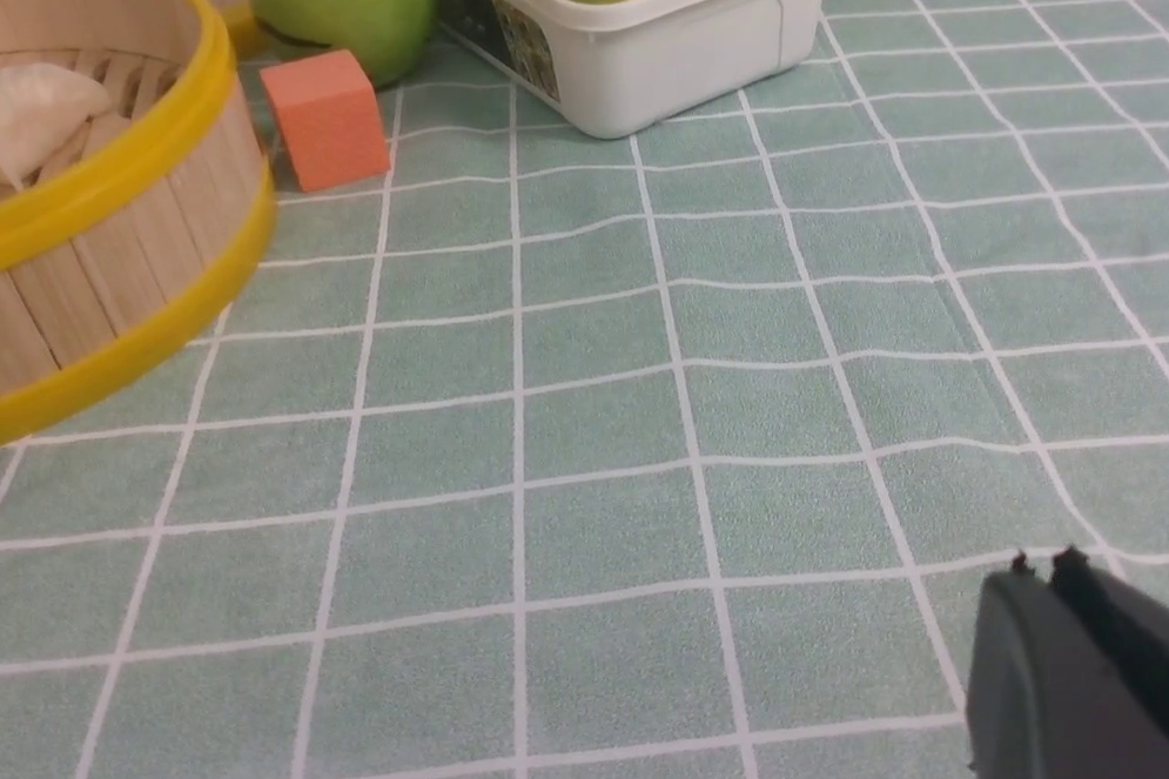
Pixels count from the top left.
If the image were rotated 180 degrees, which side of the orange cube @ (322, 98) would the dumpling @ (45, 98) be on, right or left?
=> right
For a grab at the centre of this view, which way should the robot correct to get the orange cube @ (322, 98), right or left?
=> left
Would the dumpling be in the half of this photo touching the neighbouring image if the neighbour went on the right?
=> no
